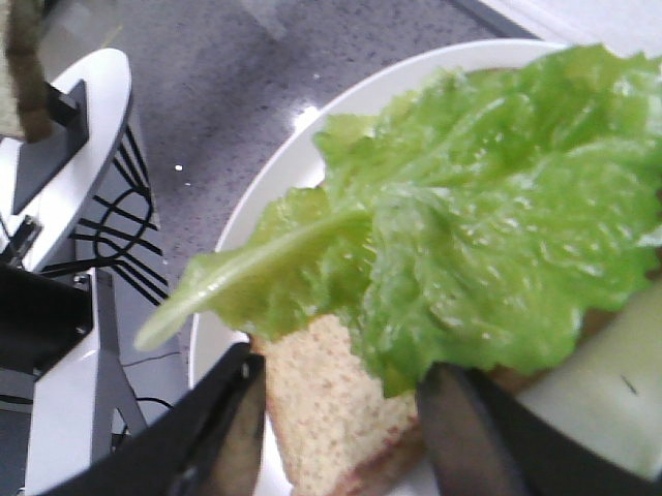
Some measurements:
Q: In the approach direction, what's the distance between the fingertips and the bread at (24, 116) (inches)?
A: 6.4 inches
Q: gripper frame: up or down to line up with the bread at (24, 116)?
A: Up
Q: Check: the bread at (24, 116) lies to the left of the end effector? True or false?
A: True
